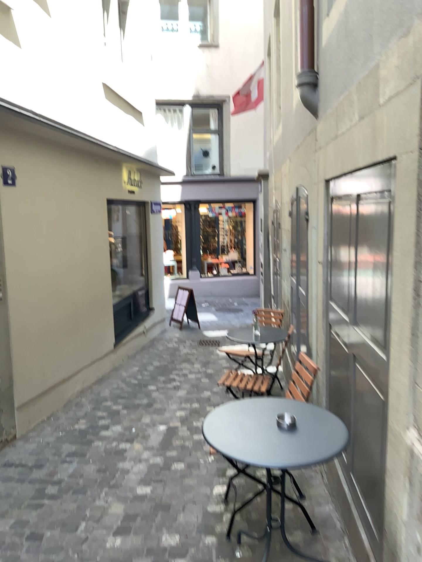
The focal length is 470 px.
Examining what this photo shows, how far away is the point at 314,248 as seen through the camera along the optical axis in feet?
10.2

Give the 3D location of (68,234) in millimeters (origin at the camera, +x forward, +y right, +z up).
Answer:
(4781, -1459, 452)

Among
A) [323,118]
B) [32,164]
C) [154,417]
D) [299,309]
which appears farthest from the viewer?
[299,309]

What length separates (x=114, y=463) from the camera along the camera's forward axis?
3359mm

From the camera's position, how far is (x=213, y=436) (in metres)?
1.85

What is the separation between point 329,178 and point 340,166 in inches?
11.0

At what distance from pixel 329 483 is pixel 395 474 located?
1.43m

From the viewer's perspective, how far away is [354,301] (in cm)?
220

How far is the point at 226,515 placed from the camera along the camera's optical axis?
2617 mm

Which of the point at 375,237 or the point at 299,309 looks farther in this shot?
the point at 299,309

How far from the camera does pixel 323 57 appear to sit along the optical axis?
269 cm

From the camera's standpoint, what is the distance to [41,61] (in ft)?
13.9

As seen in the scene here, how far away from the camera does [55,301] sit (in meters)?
4.45

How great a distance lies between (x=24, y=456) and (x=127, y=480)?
0.88 meters

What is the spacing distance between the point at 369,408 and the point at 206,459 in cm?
176

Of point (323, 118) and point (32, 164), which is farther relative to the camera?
point (32, 164)

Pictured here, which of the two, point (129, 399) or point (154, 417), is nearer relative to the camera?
point (154, 417)

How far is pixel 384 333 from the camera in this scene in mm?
1676

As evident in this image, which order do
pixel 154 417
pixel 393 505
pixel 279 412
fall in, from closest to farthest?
pixel 393 505, pixel 279 412, pixel 154 417

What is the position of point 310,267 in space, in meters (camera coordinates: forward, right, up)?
(3.25, 0.68, 0.08)

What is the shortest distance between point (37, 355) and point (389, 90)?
139 inches

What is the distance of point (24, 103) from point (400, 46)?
3.19 m

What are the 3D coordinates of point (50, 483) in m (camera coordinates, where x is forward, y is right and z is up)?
(3.07, -1.05, -1.33)
